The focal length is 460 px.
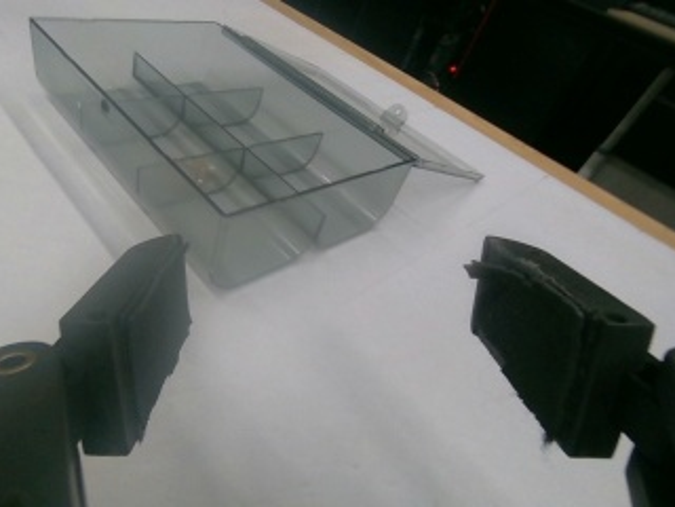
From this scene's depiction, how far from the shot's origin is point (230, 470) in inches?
5.46

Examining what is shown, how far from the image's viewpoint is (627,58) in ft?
4.603

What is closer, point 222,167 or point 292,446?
point 292,446

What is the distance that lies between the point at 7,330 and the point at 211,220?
8.0cm

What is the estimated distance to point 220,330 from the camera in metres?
0.176

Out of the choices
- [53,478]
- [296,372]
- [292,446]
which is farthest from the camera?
[296,372]

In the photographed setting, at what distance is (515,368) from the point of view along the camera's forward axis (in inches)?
3.56

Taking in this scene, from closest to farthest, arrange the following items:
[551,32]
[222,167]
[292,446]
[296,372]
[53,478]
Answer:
[53,478], [292,446], [296,372], [222,167], [551,32]

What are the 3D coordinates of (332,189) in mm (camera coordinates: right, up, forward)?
(-3, 28, 198)

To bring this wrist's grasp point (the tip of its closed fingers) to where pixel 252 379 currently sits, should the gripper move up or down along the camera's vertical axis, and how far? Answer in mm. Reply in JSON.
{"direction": "down", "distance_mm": 37}

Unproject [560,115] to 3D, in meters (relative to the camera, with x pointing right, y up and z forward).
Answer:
(0.711, 0.445, 1.542)

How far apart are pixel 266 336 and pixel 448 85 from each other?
2060mm

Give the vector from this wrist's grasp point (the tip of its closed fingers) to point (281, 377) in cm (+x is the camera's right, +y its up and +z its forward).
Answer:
(-1.9, -3.8, 5.8)

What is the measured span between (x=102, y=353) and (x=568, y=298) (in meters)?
0.074

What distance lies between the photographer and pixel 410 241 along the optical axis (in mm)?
265

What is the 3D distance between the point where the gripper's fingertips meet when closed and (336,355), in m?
0.081

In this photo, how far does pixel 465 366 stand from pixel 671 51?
1.003m

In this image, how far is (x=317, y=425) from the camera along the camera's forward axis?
0.525 ft

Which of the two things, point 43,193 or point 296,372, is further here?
point 43,193

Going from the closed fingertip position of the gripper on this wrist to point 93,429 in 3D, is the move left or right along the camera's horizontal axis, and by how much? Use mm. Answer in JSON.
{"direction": "left", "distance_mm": 36}

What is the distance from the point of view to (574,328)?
0.250 feet

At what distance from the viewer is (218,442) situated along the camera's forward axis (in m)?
0.144

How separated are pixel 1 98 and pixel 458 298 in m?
0.277

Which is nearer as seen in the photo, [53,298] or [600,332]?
[600,332]

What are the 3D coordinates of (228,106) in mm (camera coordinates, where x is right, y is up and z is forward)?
(-70, 94, 287)

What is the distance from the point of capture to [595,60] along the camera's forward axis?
144.0 centimetres

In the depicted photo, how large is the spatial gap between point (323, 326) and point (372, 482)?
0.065 m
